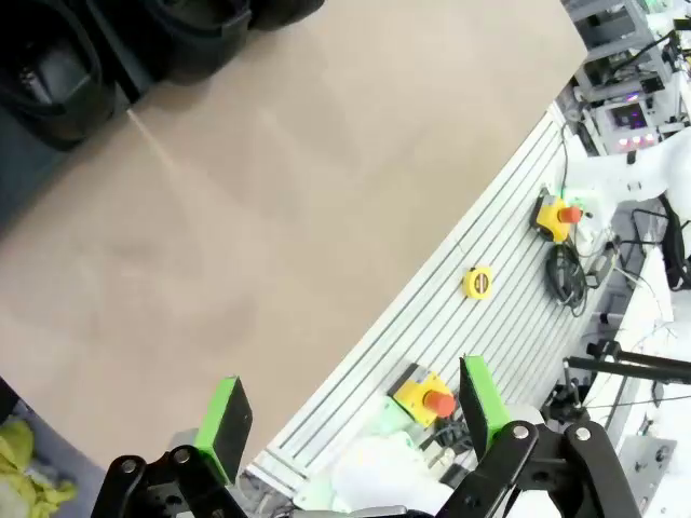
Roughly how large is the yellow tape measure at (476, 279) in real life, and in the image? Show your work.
Physical span ≈ 5.7 cm
Edge pixels: (476, 268), (476, 298)
Apparent span = 298 - 268 = 30 px
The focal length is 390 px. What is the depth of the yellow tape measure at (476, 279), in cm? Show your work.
Distance from the camera = focal length * physical span / apparent span = 390 * 5.7 / 30 = 74.1 cm
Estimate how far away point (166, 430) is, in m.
0.354
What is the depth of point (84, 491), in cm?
101.2
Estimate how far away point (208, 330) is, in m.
0.377
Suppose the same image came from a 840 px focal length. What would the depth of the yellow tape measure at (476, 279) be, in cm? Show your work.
Distance from the camera = focal length * physical span / apparent span = 840 * 5.7 / 30 = 159.6 cm
